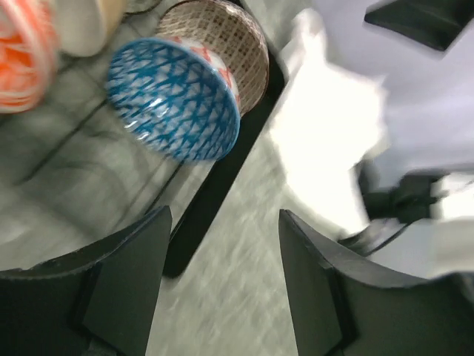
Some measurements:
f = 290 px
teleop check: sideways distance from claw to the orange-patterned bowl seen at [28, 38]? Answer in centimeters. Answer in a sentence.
The left/right displacement of the orange-patterned bowl seen at [28, 38] relative to the tool tip is 9.9 centimeters left.
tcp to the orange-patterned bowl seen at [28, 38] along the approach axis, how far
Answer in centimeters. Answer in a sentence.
Along the tool axis, the orange-patterned bowl seen at [28, 38] sits beyond the tool tip by 6.3 centimeters.
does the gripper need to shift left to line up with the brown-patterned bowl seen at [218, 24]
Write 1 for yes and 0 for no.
1
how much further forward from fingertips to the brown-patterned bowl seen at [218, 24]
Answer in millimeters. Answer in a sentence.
The approach-axis offset between the TCP and the brown-patterned bowl seen at [218, 24] is 175 millimeters.
